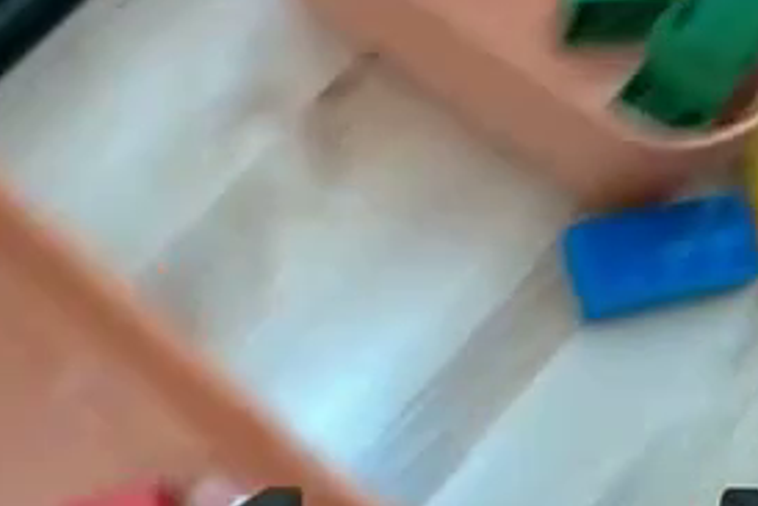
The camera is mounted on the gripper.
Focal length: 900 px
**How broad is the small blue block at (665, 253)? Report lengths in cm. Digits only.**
3.4

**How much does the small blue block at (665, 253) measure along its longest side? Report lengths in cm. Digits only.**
6.8

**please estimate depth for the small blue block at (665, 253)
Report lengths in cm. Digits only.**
31.0

